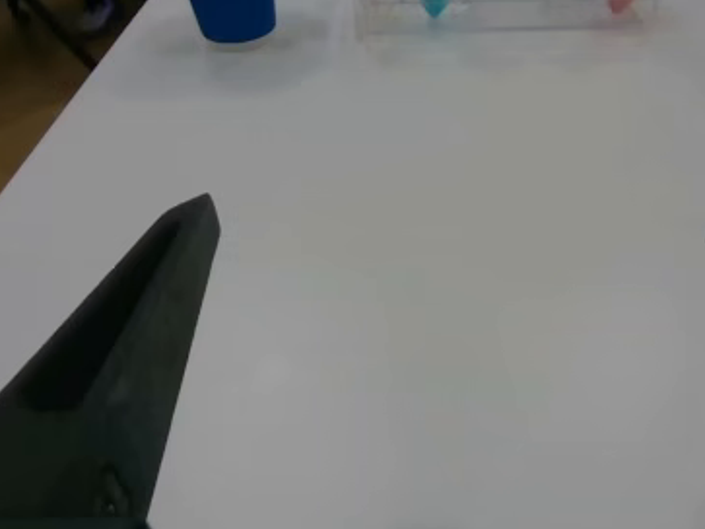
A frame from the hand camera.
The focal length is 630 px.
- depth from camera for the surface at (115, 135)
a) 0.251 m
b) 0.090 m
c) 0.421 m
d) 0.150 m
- c)
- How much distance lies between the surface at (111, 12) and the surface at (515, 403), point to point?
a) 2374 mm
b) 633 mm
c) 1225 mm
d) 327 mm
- a)
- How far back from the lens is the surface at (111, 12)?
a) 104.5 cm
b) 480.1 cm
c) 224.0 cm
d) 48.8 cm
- c)
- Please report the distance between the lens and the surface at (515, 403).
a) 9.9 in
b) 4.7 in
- a)
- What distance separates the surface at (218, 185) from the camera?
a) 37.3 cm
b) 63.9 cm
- a)
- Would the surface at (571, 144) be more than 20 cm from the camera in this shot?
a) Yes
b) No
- a)
